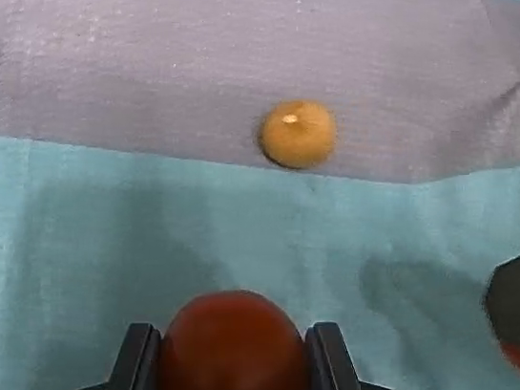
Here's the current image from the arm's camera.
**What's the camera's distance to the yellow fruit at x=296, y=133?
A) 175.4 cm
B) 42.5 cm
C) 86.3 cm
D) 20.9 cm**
D)

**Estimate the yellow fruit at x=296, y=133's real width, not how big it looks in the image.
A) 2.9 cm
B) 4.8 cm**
A)

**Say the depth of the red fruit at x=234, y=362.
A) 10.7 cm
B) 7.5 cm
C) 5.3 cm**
A)

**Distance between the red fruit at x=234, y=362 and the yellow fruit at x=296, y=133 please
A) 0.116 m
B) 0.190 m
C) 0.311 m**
A)

